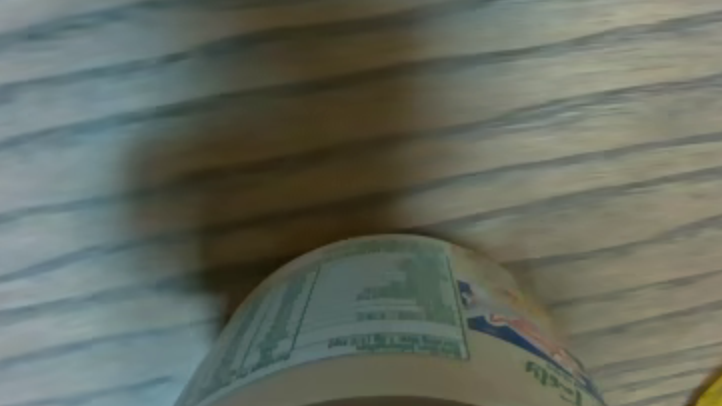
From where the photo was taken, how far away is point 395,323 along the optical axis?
8.1cm

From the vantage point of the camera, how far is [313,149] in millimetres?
114

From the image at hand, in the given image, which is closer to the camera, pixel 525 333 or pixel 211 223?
pixel 525 333

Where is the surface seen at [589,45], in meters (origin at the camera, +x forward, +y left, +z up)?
(0.113, -0.041, 0.028)

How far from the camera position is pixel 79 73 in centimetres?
10.7

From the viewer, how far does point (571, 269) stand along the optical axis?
126mm

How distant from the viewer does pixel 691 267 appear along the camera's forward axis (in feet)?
0.421

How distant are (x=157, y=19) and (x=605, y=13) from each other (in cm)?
7.6

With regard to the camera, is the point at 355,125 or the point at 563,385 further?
the point at 355,125

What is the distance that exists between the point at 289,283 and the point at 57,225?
4.2 cm

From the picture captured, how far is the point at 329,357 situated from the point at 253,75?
2.14 inches

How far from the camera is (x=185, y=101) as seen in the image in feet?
0.361

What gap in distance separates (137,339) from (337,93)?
58mm

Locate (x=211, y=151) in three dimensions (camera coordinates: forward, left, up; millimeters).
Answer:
(113, 25, 9)

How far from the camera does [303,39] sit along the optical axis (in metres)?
0.109

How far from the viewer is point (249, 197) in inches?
4.56

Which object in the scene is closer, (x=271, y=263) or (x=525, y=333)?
(x=525, y=333)

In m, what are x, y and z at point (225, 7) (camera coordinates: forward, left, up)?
(0.106, 0.022, 0.031)

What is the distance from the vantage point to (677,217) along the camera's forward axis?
0.125 meters
